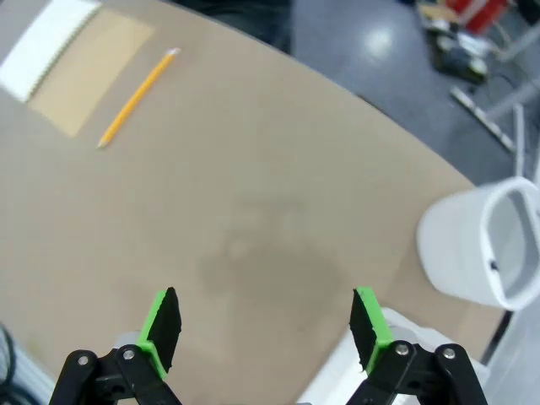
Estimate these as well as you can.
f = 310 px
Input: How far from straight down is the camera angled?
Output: 7 deg.
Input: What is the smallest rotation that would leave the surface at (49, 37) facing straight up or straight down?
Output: 1 deg.
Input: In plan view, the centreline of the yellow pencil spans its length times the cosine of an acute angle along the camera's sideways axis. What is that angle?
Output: 57 deg.
